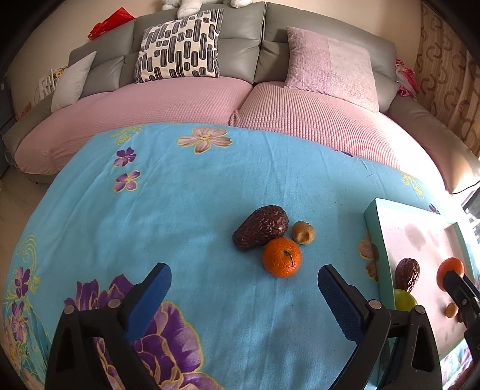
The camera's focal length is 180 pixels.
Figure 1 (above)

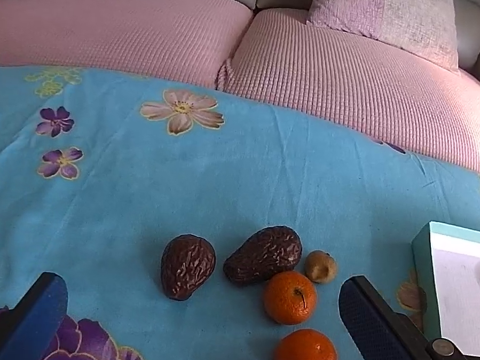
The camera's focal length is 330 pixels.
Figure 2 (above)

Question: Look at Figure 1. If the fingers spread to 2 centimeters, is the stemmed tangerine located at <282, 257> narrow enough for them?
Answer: No.

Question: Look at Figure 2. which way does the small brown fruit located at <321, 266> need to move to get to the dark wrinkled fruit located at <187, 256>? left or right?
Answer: Left.

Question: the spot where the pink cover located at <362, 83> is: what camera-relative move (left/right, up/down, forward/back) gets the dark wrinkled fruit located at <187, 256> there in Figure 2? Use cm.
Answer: 26.1 centimeters right, 20.0 centimeters up and 25.0 centimeters forward.

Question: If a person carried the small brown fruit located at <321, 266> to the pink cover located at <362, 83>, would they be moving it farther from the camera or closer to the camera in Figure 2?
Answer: Farther.

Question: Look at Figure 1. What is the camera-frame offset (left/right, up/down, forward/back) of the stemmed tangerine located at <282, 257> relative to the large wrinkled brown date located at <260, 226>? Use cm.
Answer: 1.6 centimeters right, 2.4 centimeters down and 1.9 centimeters back.

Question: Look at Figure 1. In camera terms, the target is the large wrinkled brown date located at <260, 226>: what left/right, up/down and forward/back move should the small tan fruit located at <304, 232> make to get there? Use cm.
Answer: 4.4 centimeters left, 0.7 centimeters up and 0.8 centimeters back.

